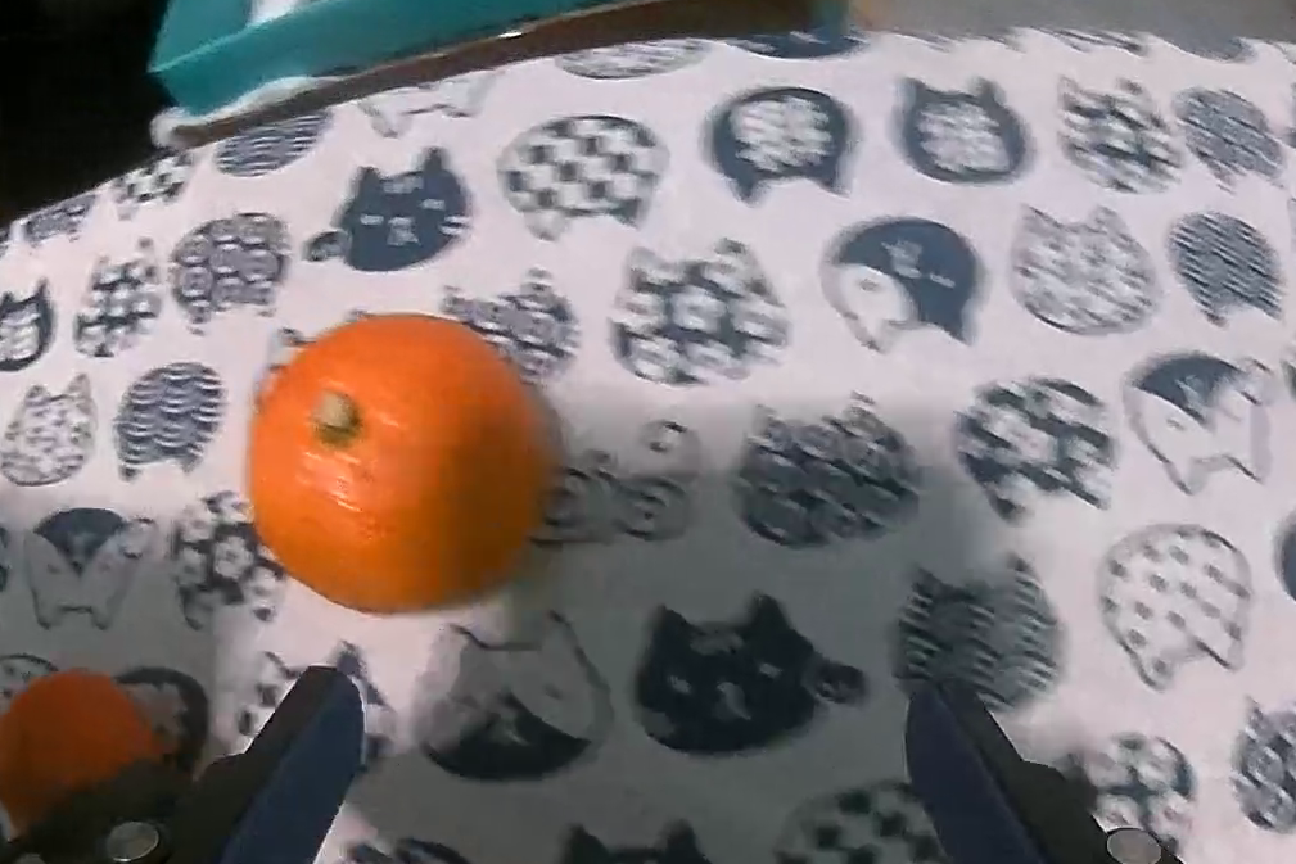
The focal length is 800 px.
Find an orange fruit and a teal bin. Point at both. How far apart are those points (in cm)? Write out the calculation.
Orange fruit: pixel (397, 482), depth ≈ 13.6 cm
Teal bin: pixel (212, 58), depth ≈ 29.7 cm
Offset across the image ≈ 25.1 cm
Depth offset = 29.7 - 13.6 = 16.1 cm
Distance = √(offset across the image² + depth offset²) = √(25.1² + 16.1²) = 29.8 cm
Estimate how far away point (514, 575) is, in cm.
17.6
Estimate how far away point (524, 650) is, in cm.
17.0
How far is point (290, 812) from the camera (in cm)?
8.7
